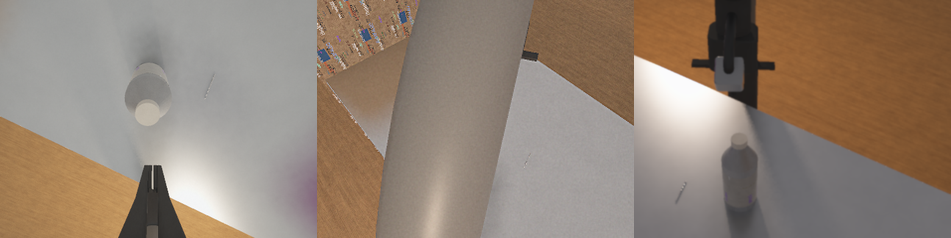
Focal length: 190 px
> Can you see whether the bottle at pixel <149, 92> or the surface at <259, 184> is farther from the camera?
the surface at <259, 184>
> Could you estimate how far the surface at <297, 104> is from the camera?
about 0.431 m
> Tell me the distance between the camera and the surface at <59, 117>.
about 0.423 m
